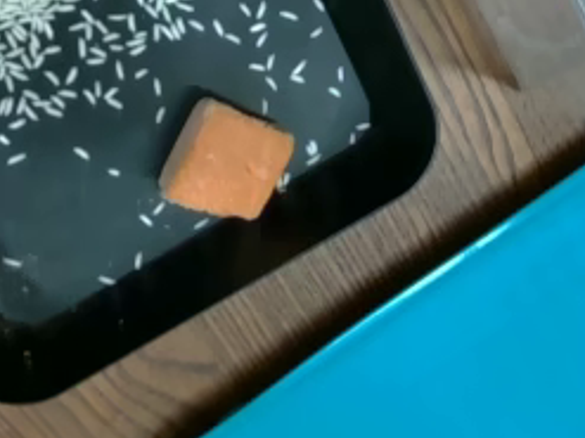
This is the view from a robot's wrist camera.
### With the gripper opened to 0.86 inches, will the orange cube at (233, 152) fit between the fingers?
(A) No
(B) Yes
A

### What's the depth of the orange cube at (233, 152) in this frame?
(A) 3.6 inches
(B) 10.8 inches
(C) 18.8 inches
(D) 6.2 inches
B

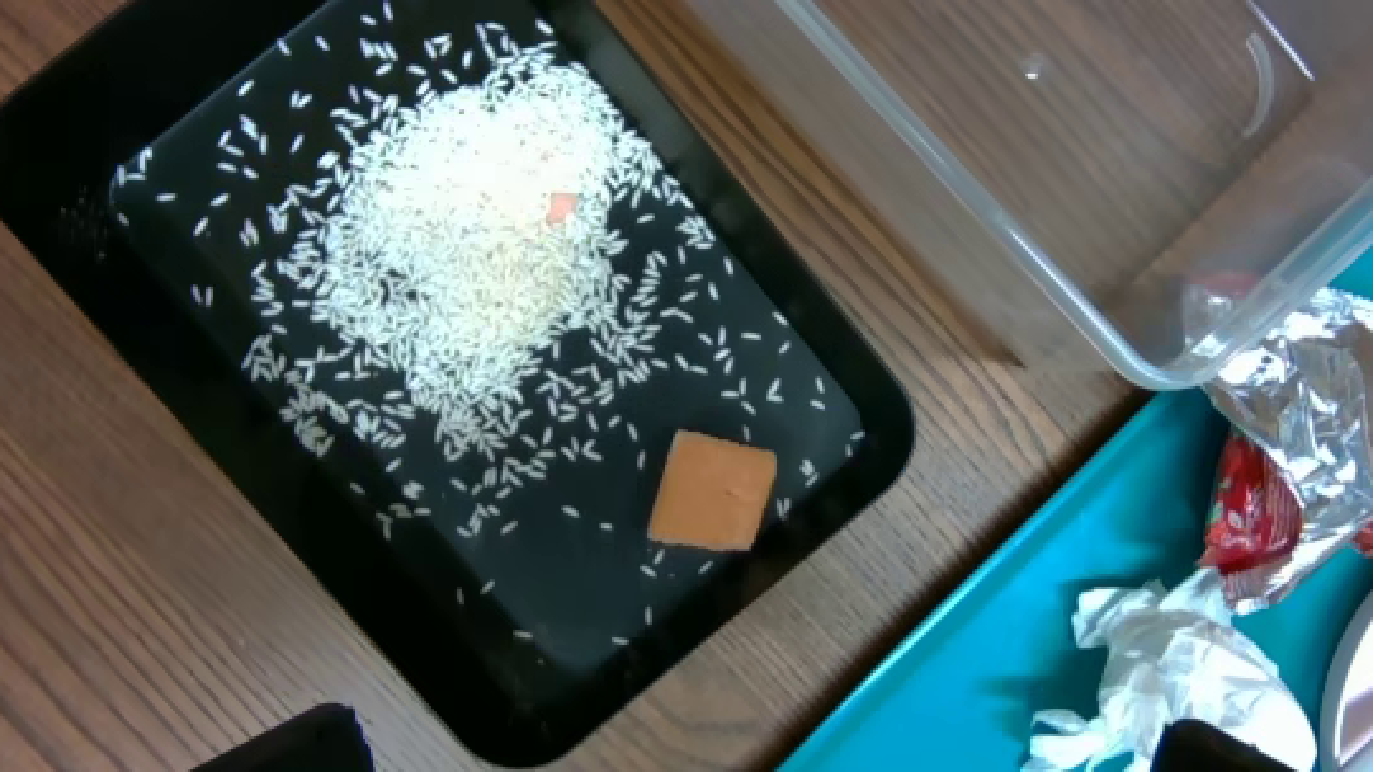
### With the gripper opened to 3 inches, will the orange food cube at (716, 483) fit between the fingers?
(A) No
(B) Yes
B

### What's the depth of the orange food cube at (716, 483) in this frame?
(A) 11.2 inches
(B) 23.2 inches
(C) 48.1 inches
A

